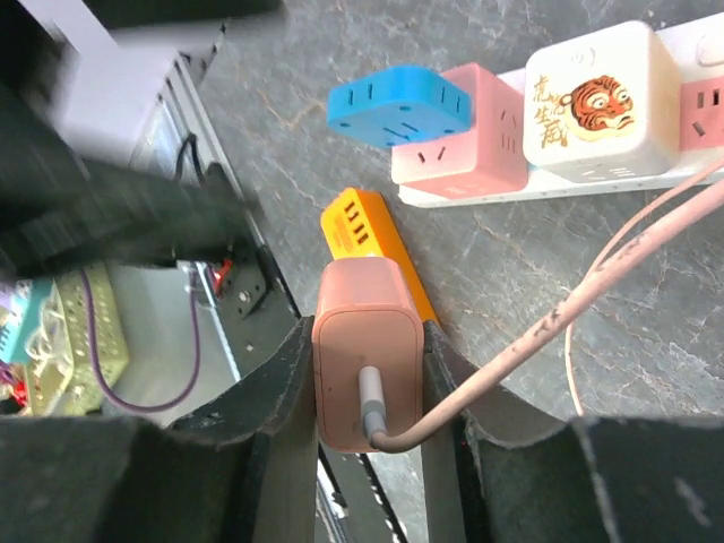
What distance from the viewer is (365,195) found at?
401 millimetres

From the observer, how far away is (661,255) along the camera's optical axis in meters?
0.267

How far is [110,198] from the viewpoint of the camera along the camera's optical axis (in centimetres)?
13.3

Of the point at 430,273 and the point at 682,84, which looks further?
the point at 430,273

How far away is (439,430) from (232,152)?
0.556 meters

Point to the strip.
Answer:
(432, 195)

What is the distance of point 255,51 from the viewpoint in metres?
0.567

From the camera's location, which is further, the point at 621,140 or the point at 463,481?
the point at 621,140

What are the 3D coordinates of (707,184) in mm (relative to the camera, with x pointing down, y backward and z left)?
(-46, -253, -184)

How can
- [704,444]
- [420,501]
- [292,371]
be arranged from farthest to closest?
[420,501]
[292,371]
[704,444]

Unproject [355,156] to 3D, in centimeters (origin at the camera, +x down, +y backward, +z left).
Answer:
(-10.3, -44.1, 0.5)

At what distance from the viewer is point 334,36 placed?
471 mm

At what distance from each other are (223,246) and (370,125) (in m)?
0.341

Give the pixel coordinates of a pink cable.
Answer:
(669, 220)

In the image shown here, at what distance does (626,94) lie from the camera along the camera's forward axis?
0.201 metres

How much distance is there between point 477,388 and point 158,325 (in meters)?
0.680

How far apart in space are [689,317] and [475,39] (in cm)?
24.1

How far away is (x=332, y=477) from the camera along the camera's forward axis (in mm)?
440

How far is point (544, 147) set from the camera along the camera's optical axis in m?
0.226

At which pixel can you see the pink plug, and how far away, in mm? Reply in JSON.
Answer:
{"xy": [367, 339], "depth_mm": 119}
